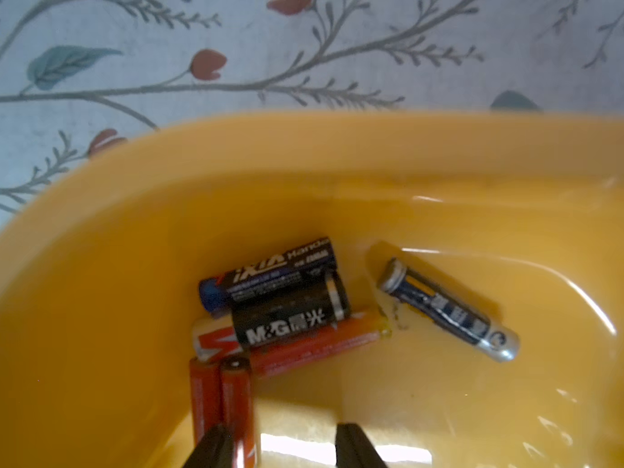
Prompt: How far are the tips of the gripper jaws from the orange battery located at (238, 417)? Use a full sentence.
Response: The Euclidean distance from the gripper fingertips to the orange battery located at (238, 417) is 19 millimetres.

Prompt: left or right of the jaws: the bare floral table cover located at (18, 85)
Use a full sentence.
Response: Horizontally, the bare floral table cover is offset from the gripper to the left.

Prompt: Would moving the gripper 100 millimetres in its pointing direction leave it still before the bare floral table cover?
Response: no

Prompt: What is the depth value of the orange-and-yellow battery located at (205, 379)? Use a full sentence.
Response: The orange-and-yellow battery located at (205, 379) has a depth from the camera of 92 millimetres.

Prompt: Is the arm lined up on the orange-and-yellow battery located at (205, 379), give or take 20 millimetres?
Response: no

